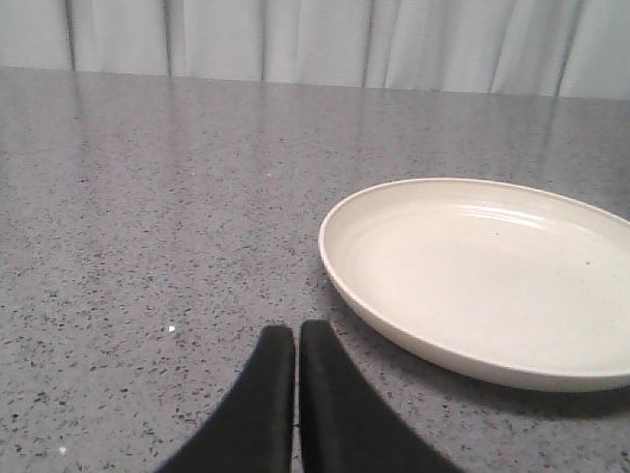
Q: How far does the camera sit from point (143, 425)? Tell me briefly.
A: Looking through the camera, point (143, 425) is about 23.9 centimeters away.
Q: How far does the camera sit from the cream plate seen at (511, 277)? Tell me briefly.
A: The cream plate seen at (511, 277) is at a depth of 34.4 centimeters.
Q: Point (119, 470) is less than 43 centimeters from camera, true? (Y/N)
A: Y.
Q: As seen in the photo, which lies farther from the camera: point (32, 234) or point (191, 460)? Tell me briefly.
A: Of point (32, 234) and point (191, 460), the one farther from the camera is point (32, 234).
